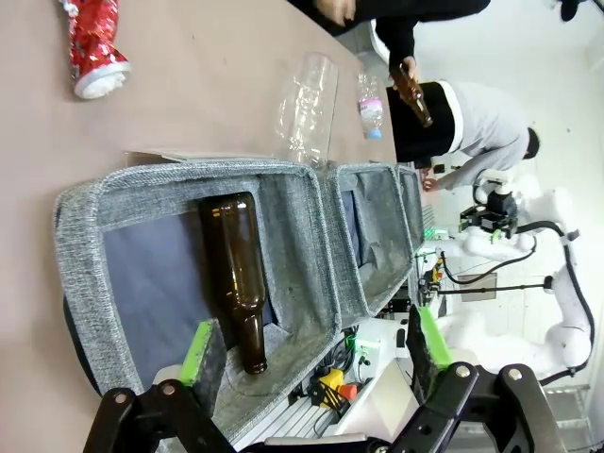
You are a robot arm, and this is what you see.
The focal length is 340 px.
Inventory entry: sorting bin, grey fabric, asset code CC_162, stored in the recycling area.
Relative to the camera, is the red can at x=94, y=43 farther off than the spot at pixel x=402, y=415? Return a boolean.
false
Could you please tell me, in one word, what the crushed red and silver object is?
Can
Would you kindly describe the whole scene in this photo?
A gripper with green-tipped fingers reaches toward grey fabric bins beside a pale tabletop, with a brown bottle lying in the nearest bin. A crumpled red can and clear plastic items rest on the tabletop. In the background, which appears turned sideways, there are people and a white robot arm.
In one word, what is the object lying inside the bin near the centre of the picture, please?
Bottle
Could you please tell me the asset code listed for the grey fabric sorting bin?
CC_162
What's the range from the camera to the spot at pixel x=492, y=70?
about 2.653m
